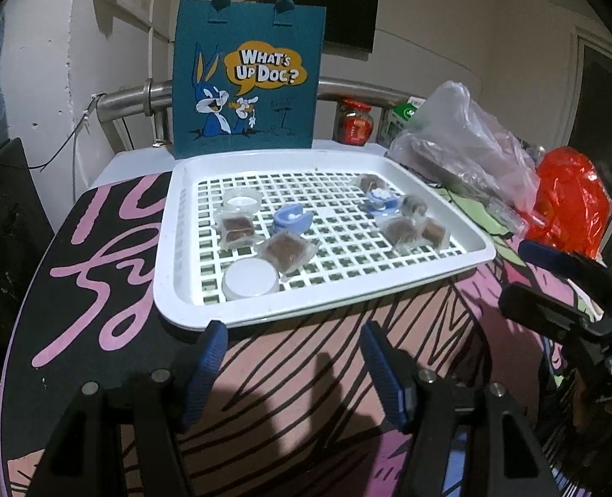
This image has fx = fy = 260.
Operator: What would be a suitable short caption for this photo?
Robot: White tray of small items on a patterned table
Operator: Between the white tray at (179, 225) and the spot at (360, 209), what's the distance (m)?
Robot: 0.185 meters.
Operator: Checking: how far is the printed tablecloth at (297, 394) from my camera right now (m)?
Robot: 0.130 meters.
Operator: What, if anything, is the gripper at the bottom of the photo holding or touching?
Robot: The gripper's fingers are open and holding nothing.
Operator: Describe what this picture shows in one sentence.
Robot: A white tray with a grid-patterned base holds small wrapped brown items and round white and blue plastic pieces on a colourful printed tablecloth, with a cartoon bag, a red jar and plastic bags behind it.
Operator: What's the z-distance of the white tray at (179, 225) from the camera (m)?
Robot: 0.188 meters.
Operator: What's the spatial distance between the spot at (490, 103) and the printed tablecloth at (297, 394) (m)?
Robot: 2.728 meters.
